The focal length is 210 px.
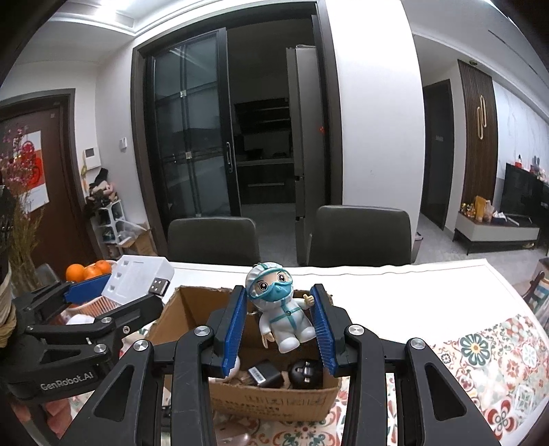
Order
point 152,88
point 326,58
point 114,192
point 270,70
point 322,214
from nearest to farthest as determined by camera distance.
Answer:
point 322,214
point 326,58
point 152,88
point 114,192
point 270,70

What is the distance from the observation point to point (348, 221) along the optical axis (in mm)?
723

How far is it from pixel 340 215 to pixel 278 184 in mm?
2621

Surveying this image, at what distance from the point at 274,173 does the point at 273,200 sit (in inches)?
17.39

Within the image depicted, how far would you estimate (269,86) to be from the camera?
104.96 inches

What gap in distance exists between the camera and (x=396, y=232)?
0.678 meters

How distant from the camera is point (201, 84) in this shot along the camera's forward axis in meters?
1.169

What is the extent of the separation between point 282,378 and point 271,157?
3.279m

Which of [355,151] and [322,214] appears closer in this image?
[322,214]

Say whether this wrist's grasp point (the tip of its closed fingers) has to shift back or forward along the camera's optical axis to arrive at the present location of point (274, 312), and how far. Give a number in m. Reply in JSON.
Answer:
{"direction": "back", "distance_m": 0.024}

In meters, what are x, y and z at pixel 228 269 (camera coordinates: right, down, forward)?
(-0.150, 0.098, 0.619)

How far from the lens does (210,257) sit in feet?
2.298

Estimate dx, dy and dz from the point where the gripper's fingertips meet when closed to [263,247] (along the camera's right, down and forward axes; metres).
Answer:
(-0.147, 0.079, 2.051)

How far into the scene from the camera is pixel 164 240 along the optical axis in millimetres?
1757

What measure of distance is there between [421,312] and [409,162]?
3.702 feet

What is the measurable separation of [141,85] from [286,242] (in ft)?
6.913

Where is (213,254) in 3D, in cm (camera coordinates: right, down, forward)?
(-21.9, 6.2, 69.8)

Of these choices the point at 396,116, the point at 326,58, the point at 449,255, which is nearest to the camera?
the point at 326,58

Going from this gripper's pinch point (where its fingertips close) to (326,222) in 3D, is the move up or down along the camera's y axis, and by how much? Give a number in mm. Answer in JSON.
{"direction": "up", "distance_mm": 87}

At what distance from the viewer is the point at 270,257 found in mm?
2001

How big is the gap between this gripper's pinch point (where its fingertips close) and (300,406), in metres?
0.156

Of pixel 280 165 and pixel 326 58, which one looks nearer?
pixel 326 58

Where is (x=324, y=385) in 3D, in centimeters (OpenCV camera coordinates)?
(6.7, 21.4, 24.5)

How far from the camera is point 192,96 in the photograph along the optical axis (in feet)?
3.980

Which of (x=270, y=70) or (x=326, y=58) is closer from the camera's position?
(x=326, y=58)

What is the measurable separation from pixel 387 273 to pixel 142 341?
0.595m

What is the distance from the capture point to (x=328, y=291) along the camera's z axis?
498mm
